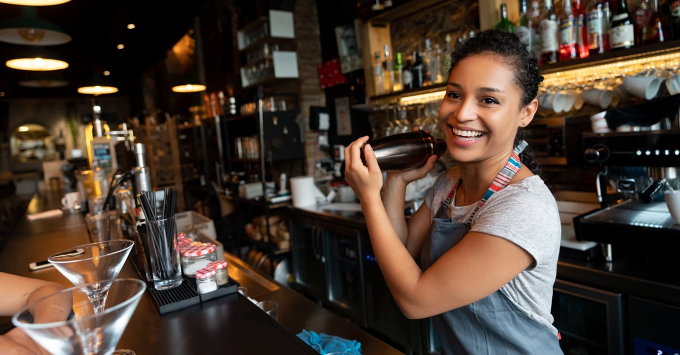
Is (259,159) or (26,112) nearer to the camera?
(259,159)

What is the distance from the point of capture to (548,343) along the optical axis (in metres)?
1.11

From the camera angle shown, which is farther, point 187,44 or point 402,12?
point 187,44

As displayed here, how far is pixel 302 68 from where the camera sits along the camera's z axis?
177 inches

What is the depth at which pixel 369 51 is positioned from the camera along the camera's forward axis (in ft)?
11.5

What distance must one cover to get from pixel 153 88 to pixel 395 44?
8815mm

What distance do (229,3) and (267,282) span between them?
5.11 meters

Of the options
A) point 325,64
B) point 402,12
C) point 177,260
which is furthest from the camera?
point 325,64

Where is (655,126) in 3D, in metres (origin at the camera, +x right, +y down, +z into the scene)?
(1.25, -0.20, 1.73)

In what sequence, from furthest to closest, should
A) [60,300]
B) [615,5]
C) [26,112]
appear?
[26,112]
[615,5]
[60,300]

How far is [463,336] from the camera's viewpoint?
1158mm

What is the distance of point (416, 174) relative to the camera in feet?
4.72

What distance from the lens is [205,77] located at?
7188mm

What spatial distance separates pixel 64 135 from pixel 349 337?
16861 millimetres

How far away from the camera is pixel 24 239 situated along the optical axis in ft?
8.39

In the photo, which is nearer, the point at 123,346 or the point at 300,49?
the point at 123,346

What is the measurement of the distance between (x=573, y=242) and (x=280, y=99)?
3.43 meters

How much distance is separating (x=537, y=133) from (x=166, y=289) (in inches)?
80.0

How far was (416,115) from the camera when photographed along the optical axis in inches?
141

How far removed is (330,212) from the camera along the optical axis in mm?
3369

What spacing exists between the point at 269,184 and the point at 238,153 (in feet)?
2.98

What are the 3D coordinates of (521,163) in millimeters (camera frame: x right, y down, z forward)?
(499, -39, 1194)

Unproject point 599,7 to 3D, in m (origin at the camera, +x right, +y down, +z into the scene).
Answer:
(1.25, -0.82, 2.10)
